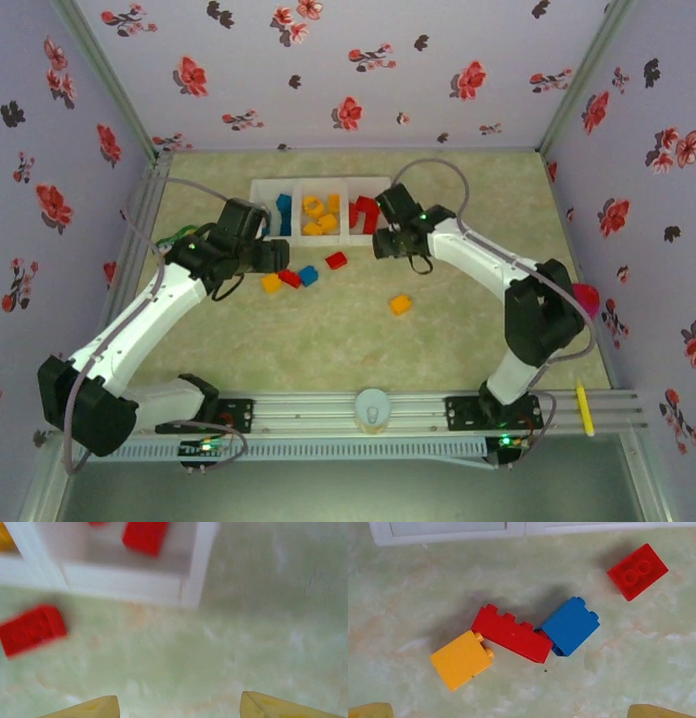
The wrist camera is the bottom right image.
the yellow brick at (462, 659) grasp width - 0.040 m
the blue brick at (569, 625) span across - 0.039 m
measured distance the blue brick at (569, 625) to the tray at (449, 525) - 0.124 m
